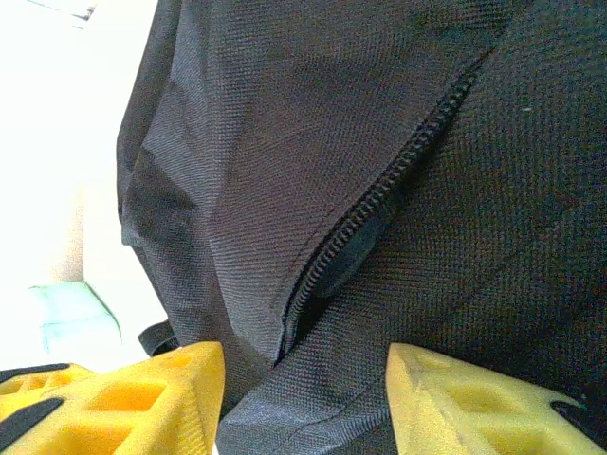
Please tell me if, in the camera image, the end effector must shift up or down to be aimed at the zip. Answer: up
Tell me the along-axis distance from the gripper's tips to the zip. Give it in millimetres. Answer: about 8 millimeters
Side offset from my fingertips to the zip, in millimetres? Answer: right by 23 millimeters
